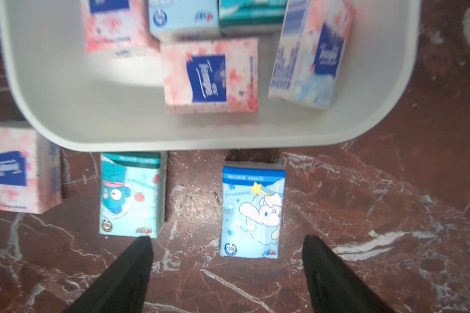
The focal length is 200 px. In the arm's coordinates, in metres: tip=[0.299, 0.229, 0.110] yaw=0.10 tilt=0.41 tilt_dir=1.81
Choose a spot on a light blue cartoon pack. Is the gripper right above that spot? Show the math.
Light blue cartoon pack: at (254, 182)
Going straight down, the gripper lands at: (232, 192)
Gap right in the picture ~ 0.018 m
Gap up in the picture ~ 0.008 m
Picture right, in the arm's axes = (cos(yaw), sin(yaw)) = (cos(0.10), sin(0.10)) = (0.995, 0.100)
Picture up, in the arm's axes = (-sin(yaw), cos(yaw)) = (-0.100, 0.995)
Move = gap right * picture right + gap up * picture up = 0.018 * (0.995, 0.100) + 0.008 * (-0.100, 0.995) = (0.017, 0.010) m
New position = tip + move = (0.299, 0.229) + (0.017, 0.010) = (0.316, 0.239) m
Distance to move = sqrt(0.017**2 + 0.010**2) = 0.01972 m
Lined up (within 0.02 m)? 0.01972 < 0.02, so yes
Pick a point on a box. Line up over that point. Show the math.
Box: at (319, 17)
Going straight down, the gripper lands at: (232, 192)
Gap right in the picture ~ 0.054 m
Gap up in the picture ~ 0.116 m
Picture right, in the arm's axes = (cos(yaw), sin(yaw)) = (cos(0.10), sin(0.10)) = (0.995, 0.100)
Picture up, in the arm's axes = (-sin(yaw), cos(yaw)) = (-0.100, 0.995)
Move = gap right * picture right + gap up * picture up = 0.054 * (0.995, 0.100) + 0.116 * (-0.100, 0.995) = (0.042, 0.121) m
New position = tip + move = (0.299, 0.229) + (0.042, 0.121) = (0.341, 0.350) m
Distance to move = sqrt(0.042**2 + 0.121**2) = 0.128 m
Lined up before the move (within 0.02 m)? 0.128 >= 0.02, so no
